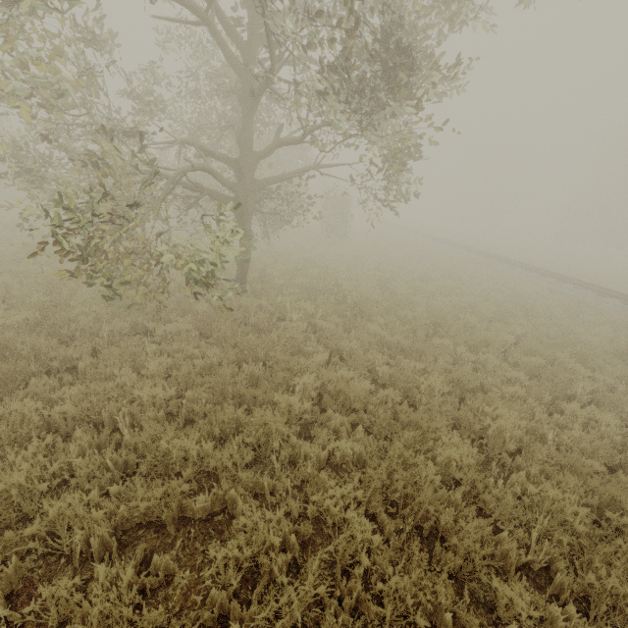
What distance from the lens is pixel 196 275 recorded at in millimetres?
5316

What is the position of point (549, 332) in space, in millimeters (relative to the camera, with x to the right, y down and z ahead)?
(8285, 640, 11070)

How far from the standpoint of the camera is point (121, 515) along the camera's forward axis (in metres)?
3.25

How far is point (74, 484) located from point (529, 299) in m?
16.6

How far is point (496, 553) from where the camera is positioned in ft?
11.8

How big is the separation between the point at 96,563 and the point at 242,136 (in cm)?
906

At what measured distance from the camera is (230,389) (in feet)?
16.9

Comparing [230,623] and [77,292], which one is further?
[77,292]

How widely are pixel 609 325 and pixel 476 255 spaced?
1406 cm

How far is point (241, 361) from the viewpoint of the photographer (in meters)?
6.58

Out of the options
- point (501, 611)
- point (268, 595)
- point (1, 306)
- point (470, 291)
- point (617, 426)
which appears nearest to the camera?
point (268, 595)

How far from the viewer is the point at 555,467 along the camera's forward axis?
4801mm

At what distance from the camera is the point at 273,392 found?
17.8ft

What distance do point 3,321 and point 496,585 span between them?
8.69 m

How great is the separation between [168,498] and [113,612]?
1.03 m

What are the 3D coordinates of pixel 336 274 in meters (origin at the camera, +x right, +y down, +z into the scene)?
(0.94, -1.70, 13.41)

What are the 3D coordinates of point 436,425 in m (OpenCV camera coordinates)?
(2.09, 1.91, 5.38)

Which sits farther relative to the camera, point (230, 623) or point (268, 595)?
point (268, 595)

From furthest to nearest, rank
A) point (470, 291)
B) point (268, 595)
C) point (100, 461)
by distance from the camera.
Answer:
point (470, 291), point (100, 461), point (268, 595)

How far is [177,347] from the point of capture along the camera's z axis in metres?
6.37

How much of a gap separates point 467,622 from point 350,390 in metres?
2.98

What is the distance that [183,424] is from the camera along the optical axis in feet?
16.3

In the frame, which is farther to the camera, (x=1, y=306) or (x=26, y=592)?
(x=1, y=306)
